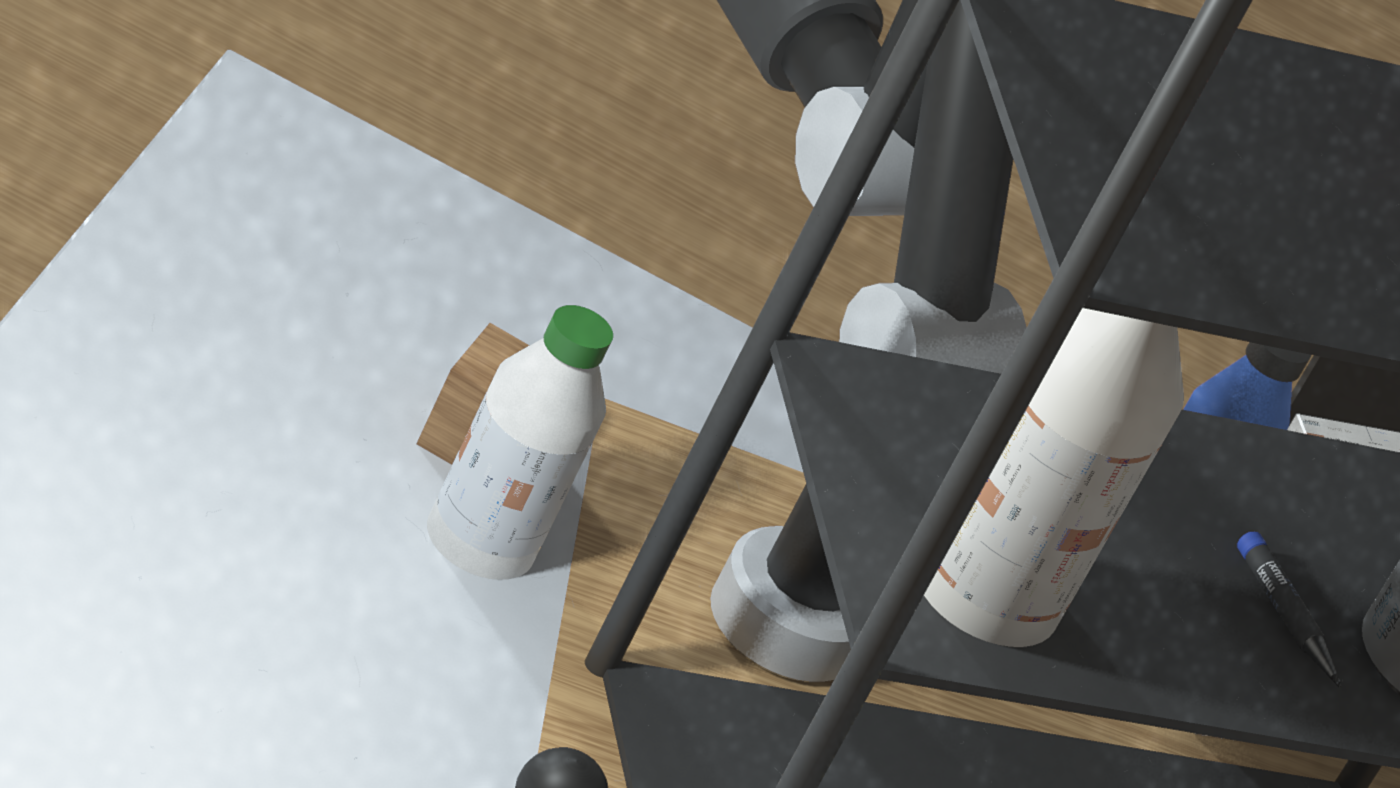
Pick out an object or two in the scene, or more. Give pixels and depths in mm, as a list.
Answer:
- bottle (524, 449): 2458 mm

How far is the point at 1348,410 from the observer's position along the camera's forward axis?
13.135 feet

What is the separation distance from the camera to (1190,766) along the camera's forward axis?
2.59 m

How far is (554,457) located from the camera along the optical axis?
2461 millimetres

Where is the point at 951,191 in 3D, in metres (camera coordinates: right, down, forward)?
(0.115, -0.093, 2.413)

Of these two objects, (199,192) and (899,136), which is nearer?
(899,136)

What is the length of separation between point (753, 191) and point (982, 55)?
2.29 m

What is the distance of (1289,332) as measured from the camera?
6.969 ft

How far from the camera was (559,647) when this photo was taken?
8.157ft

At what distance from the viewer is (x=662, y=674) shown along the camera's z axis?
8.172 ft

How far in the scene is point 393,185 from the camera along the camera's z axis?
2.72 m

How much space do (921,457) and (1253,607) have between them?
0.533 feet

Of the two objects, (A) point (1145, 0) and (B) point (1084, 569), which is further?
(A) point (1145, 0)

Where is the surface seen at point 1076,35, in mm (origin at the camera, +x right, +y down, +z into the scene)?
(160, -152, 2237)

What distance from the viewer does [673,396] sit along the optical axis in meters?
2.67

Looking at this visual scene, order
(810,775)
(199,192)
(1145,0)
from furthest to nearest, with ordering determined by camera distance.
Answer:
(1145,0)
(199,192)
(810,775)

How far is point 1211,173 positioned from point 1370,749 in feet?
0.91

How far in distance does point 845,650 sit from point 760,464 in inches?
6.32
